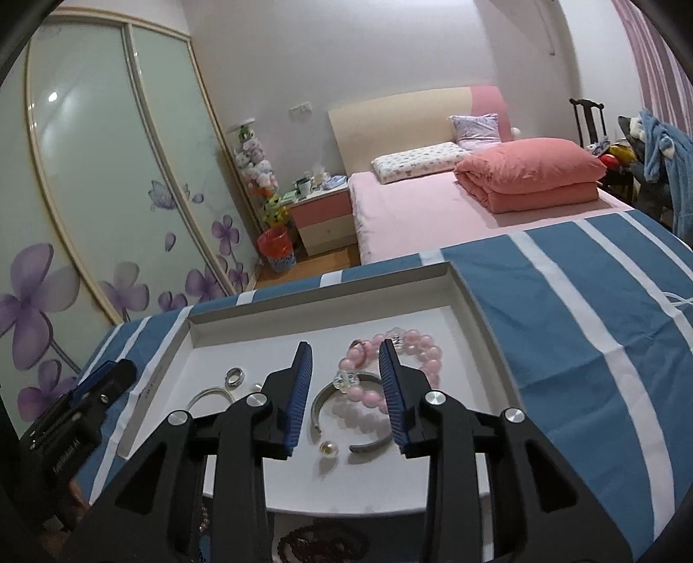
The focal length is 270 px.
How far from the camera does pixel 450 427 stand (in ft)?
0.20

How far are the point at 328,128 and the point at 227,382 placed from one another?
6.827ft

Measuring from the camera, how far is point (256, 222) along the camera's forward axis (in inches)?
87.20

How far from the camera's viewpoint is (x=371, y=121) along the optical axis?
5.813 ft

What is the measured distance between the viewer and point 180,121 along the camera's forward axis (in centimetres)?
128.9

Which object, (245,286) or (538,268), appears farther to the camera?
(245,286)

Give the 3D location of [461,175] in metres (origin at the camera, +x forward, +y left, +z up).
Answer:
(1.281, -0.626, 0.578)

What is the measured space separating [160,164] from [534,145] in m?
1.93

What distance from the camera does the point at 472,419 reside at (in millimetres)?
67

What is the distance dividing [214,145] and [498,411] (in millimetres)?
2264

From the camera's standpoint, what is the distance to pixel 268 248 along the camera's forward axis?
1.93 metres

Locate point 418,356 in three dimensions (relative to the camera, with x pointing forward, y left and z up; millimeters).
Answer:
(203, -57, -60)

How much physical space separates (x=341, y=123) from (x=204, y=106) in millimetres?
1139

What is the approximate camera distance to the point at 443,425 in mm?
64

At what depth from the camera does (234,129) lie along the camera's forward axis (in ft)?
5.74

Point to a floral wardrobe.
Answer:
(86, 195)

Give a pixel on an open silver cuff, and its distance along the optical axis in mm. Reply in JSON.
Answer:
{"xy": [318, 402], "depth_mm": 192}

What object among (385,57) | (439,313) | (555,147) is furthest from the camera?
(385,57)

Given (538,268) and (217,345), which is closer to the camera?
(538,268)

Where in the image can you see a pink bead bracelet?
(429, 351)
